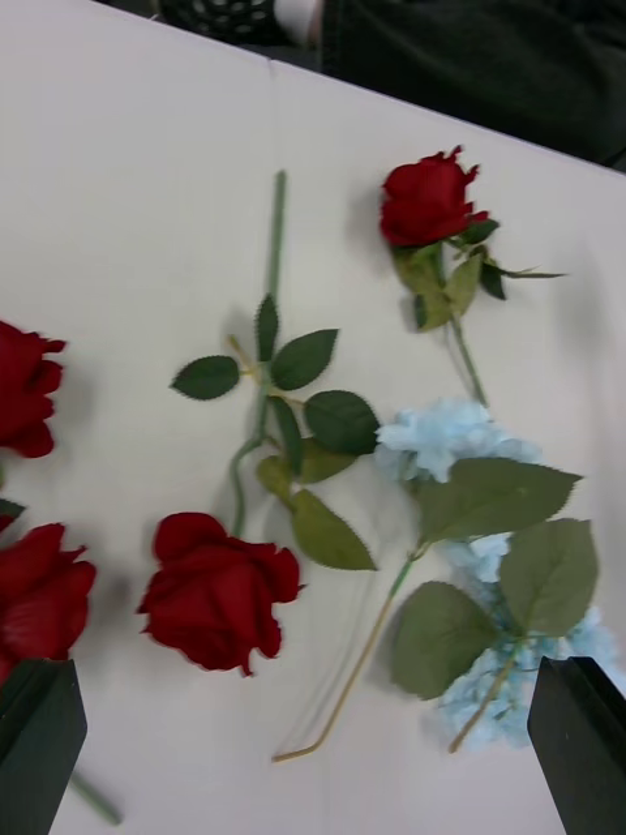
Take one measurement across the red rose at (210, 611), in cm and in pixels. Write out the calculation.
Physical size ≈ 7.1 cm
Opposite edges: (194, 662), (234, 539)
Size in the image = √((234 - 194)² + (662 - 539)²) = 129 px
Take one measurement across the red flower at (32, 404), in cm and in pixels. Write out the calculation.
Physical size ≈ 6.3 cm
Opposite edges: (32, 333), (32, 457)
Size in the image = 457 - 333 = 124 px
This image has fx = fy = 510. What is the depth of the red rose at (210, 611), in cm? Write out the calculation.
Distance from the camera = focal length · physical size / size in the image = 510 · 7.1 / 129 = 28.1 cm
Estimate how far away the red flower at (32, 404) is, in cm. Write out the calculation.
Distance from the camera = focal length · physical size / size in the image = 510 · 6.3 / 124 = 25.9 cm
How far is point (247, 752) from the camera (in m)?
0.336
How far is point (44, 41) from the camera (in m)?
0.312
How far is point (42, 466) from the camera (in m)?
0.294
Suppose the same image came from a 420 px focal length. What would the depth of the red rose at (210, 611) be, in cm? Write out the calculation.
Distance from the camera = focal length · physical size / size in the image = 420 · 7.1 / 129 = 23.1 cm
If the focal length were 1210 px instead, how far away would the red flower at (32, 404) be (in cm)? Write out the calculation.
Distance from the camera = focal length · physical size / size in the image = 1210 · 6.3 / 124 = 61.5 cm
